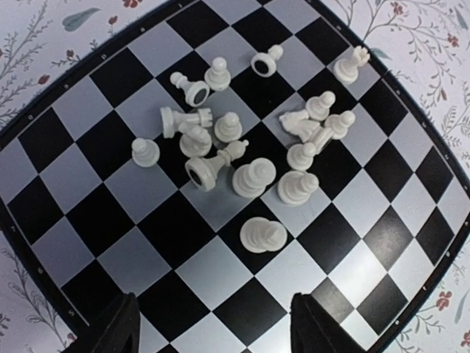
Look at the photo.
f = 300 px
the white pawn near (262, 236) lateral side relative to the gripper ... right
the chessboard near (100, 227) left-right offset from the gripper axis (mm; positive means left) ... +65
the chessboard distance along gripper axis (mm) ... 64
lens-to-white pawn near (262, 236) distance (mm) ... 155
